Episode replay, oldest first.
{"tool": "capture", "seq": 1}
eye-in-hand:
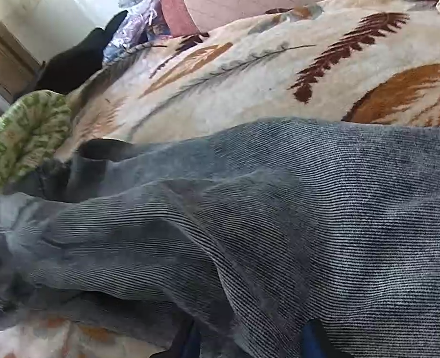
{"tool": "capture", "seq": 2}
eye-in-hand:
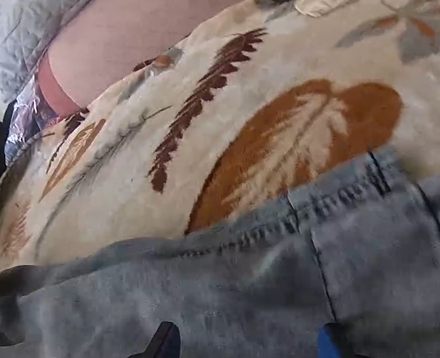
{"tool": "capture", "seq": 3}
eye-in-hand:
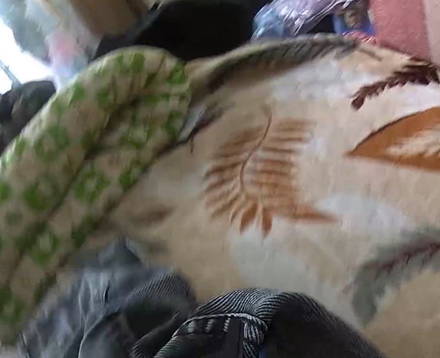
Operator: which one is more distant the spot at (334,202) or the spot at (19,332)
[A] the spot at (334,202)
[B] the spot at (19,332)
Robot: [B] the spot at (19,332)
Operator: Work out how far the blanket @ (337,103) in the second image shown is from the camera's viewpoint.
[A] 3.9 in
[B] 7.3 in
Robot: [B] 7.3 in
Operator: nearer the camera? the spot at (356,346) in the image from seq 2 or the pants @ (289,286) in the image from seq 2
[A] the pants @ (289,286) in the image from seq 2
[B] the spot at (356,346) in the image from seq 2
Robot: [B] the spot at (356,346) in the image from seq 2
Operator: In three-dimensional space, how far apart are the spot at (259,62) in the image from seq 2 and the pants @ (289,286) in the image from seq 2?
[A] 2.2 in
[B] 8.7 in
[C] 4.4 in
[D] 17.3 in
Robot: [B] 8.7 in
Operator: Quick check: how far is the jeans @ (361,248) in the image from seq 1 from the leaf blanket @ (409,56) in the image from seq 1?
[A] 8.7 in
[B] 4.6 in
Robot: [A] 8.7 in
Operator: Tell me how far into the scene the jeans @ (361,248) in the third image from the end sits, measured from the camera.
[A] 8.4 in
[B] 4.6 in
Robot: [B] 4.6 in
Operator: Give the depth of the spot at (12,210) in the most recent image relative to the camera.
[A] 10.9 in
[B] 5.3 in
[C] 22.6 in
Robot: [A] 10.9 in
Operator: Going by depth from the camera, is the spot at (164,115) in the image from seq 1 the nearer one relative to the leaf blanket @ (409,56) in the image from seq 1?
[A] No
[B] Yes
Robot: [A] No
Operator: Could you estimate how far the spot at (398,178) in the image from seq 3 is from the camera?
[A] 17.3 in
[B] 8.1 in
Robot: [B] 8.1 in
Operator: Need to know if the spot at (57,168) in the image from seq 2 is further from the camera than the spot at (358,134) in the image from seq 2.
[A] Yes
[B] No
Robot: [A] Yes
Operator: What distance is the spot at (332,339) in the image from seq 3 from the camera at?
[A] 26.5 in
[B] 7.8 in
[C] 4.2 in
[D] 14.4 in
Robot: [C] 4.2 in
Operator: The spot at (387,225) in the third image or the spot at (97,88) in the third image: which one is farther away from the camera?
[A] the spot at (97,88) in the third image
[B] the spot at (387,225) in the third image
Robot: [A] the spot at (97,88) in the third image
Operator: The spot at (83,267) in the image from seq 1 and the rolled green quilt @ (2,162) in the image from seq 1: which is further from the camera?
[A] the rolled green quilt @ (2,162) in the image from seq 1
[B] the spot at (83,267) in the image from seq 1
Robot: [A] the rolled green quilt @ (2,162) in the image from seq 1
